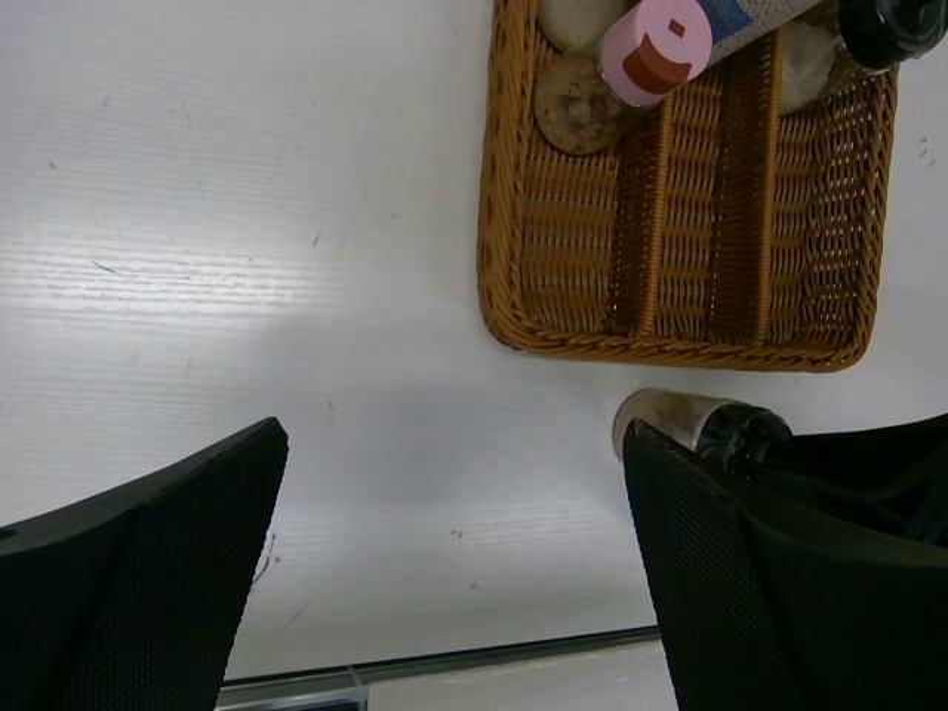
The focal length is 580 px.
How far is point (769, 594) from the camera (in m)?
0.073
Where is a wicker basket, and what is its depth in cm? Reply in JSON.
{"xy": [716, 243], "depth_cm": 42.9}
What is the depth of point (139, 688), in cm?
8.5
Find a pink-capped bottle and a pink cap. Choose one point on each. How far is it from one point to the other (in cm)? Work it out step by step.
Pink-capped bottle: pixel (633, 67), depth: about 29.3 cm
Pink cap: pixel (659, 45), depth: about 28.7 cm
Offset in the image plane: about 1.4 cm
Depth offset = 29.3 - 28.7 = 0.6 cm
Distance = sqrt(offset in the image plane^2 + depth offset^2) = sqrt(1.4^2 + 0.6^2) = 1.5 cm
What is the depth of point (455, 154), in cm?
37.6
